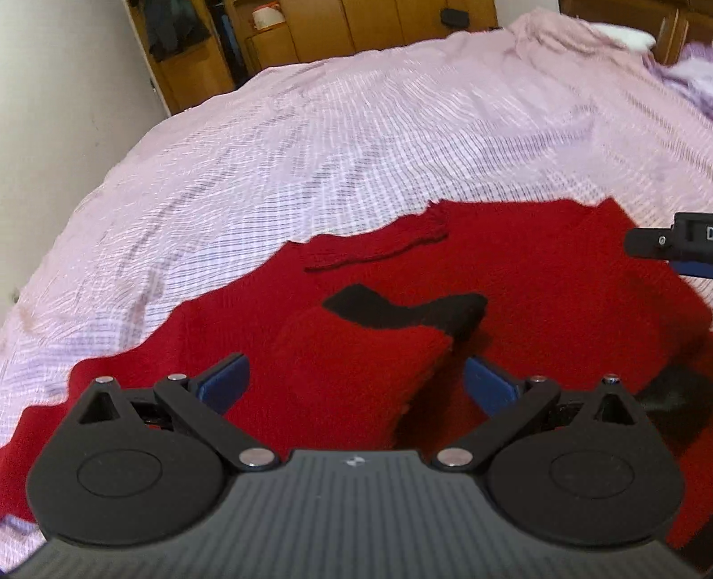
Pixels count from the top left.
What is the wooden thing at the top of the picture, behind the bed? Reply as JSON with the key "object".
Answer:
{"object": "wardrobe"}
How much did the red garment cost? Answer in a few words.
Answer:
Can't tell from the photo.
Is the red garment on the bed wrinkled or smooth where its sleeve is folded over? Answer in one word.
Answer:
Wrinkled
Is it the red knitted sweater at [514, 276] or the pink checked bed sheet at [357, 146] that's farther from the camera?
Answer:
Between the pink checked bed sheet at [357, 146] and the red knitted sweater at [514, 276], the one that lies farther from the camera is the pink checked bed sheet.
Q: distance between the pink checked bed sheet at [357, 146] and the red knitted sweater at [514, 276], in cm?
Answer:
The distance of the pink checked bed sheet at [357, 146] from the red knitted sweater at [514, 276] is about 31.0 cm.
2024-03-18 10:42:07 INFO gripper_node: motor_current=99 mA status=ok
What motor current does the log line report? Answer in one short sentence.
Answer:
The log line reports a motor current of 99 mA.
